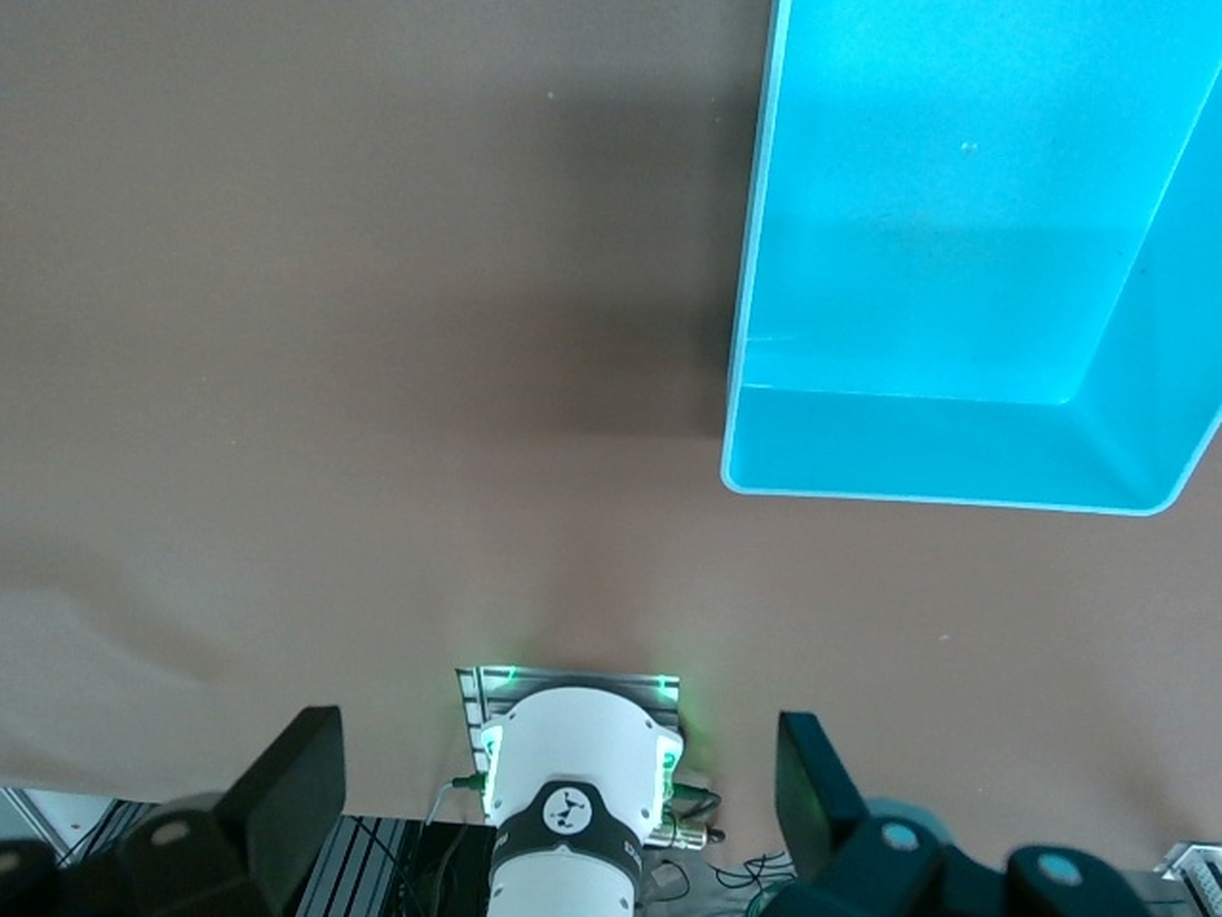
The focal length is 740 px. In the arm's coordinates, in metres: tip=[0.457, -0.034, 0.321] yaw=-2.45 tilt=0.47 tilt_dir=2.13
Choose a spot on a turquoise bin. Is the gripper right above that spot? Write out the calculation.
Turquoise bin: at (982, 285)
Where the gripper would land: (625, 263)
Error right in the image: about 0.208 m
Error up in the image: about -0.010 m
Image right, in the arm's axes = (cos(yaw), sin(yaw)) = (cos(-2.45), sin(-2.45)) = (-0.770, -0.638)
Image up, in the arm's axes = (-sin(yaw), cos(yaw)) = (0.638, -0.770)
Move = error right * image right + error up * image up = 0.208 * (-0.770, -0.638) + (-0.010) * (0.638, -0.770) = (-0.167, -0.125) m
New position = tip + move = (0.457, -0.034) + (-0.167, -0.125) = (0.290, -0.159) m
Length of the move = sqrt((-0.167)^2 + (-0.125)^2) = 0.209 m
Lined up (within 0.02 m)? 0.209 >= 0.02, so no
